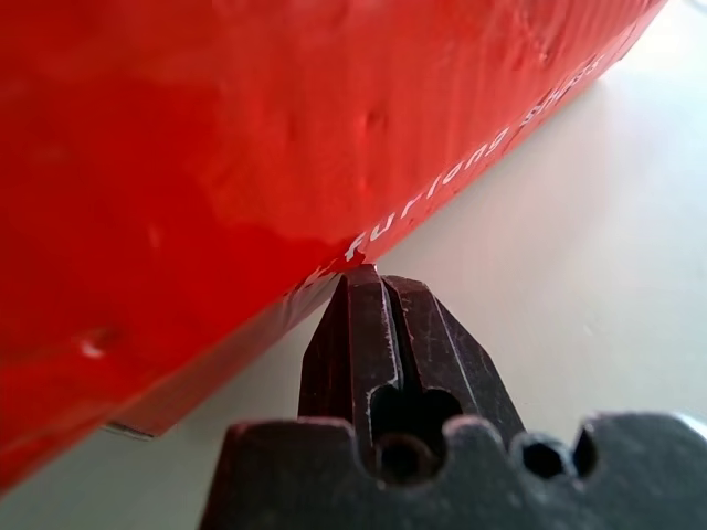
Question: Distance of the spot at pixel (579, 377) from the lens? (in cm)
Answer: I'd estimate 13.6 cm.

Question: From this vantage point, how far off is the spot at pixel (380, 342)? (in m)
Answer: Close to 0.068 m.

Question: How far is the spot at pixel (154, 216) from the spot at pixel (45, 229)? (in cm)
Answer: Best guess: 1.3 cm.

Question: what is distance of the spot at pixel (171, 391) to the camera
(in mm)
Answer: It's 81 mm away.

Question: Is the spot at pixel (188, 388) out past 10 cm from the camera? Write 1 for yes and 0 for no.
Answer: 0

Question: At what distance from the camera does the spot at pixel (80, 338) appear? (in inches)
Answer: The depth is 2.5 in.

